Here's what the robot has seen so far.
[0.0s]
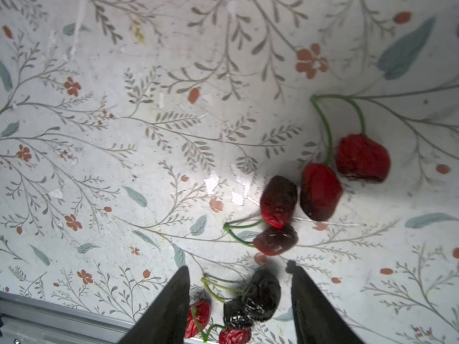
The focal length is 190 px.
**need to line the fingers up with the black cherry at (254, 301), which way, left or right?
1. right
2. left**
1. right

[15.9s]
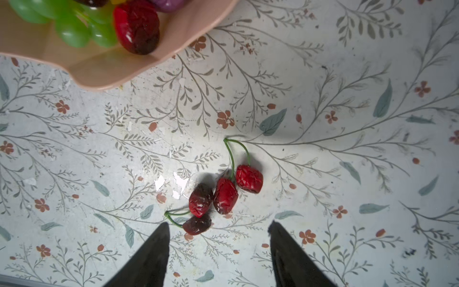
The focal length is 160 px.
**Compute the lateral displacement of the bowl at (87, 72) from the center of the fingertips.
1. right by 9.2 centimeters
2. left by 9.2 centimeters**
2. left by 9.2 centimeters

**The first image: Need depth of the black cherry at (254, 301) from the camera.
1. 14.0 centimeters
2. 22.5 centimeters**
1. 14.0 centimeters

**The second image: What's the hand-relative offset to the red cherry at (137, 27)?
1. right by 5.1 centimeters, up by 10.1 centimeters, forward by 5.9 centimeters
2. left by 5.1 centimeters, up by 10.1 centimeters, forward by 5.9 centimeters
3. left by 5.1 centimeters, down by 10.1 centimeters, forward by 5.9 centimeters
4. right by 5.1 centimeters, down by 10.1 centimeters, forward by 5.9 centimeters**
2. left by 5.1 centimeters, up by 10.1 centimeters, forward by 5.9 centimeters

